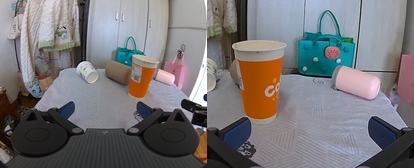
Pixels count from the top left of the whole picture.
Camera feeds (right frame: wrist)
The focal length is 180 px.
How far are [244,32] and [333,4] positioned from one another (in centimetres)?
61.7

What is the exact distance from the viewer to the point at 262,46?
310 millimetres

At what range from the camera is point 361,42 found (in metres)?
1.15

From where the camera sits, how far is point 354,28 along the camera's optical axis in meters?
1.11

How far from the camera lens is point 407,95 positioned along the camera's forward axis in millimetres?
976

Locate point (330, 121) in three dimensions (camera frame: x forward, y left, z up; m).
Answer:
(0.339, -0.038, -0.072)

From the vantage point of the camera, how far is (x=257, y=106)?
29.3 cm

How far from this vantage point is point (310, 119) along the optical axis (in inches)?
13.36

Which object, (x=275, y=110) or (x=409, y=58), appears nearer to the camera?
(x=275, y=110)

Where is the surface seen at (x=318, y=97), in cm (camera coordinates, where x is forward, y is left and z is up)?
(42.9, -1.8, -3.1)

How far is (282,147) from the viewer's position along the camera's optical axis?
0.863 feet

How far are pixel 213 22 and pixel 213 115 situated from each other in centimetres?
66.6

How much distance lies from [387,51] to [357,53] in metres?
0.23

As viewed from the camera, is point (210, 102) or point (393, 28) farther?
point (393, 28)

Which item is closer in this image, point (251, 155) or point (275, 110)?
point (251, 155)

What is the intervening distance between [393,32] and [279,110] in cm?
108.6

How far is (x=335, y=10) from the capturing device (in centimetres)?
105.5
